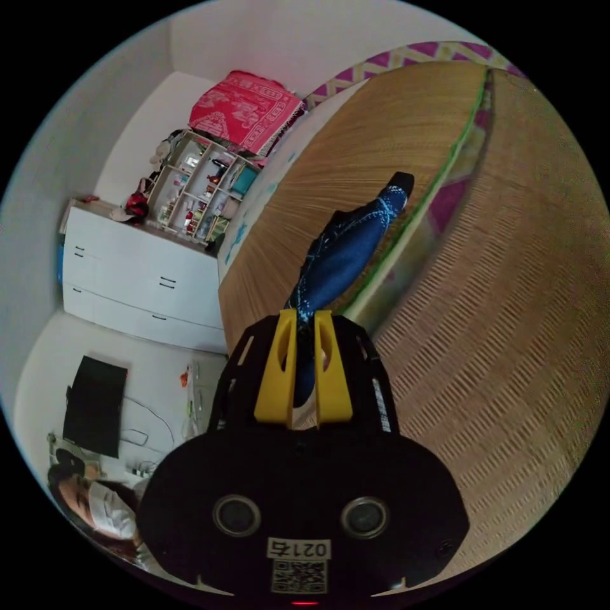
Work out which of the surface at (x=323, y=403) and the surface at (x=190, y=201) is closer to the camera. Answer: The surface at (x=323, y=403)
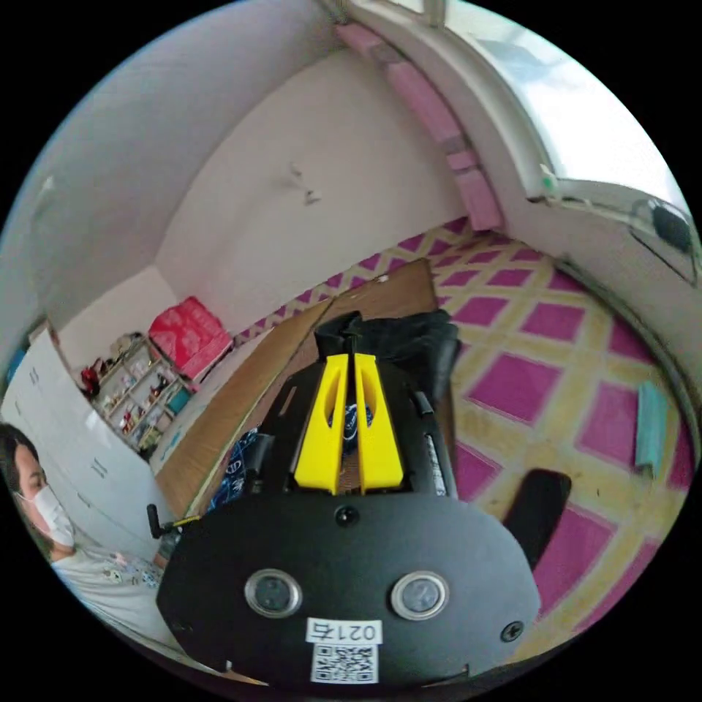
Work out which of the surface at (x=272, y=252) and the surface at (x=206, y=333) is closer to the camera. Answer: The surface at (x=272, y=252)
